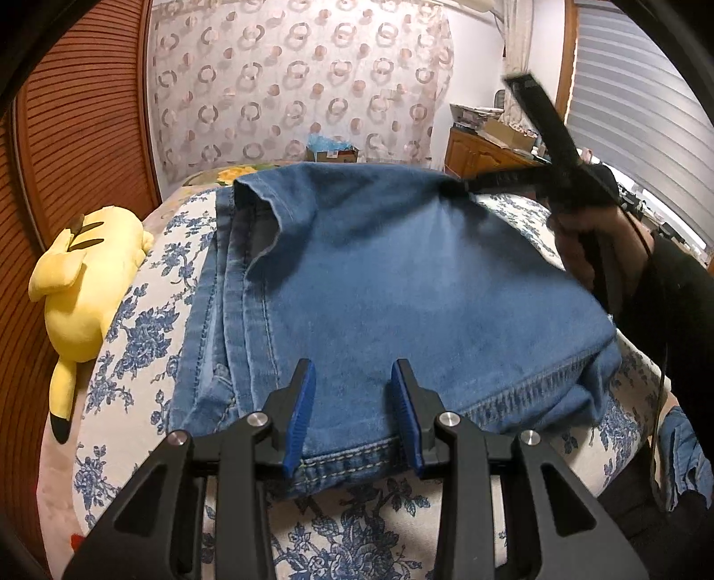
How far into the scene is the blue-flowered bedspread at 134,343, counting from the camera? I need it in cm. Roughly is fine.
16 centimeters.
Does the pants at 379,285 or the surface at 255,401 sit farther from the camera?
The pants at 379,285.
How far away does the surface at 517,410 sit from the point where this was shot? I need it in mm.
109 millimeters.
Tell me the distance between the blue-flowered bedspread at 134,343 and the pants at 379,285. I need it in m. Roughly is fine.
0.19 meters.
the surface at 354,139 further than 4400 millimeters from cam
No.
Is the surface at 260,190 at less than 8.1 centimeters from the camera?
No.
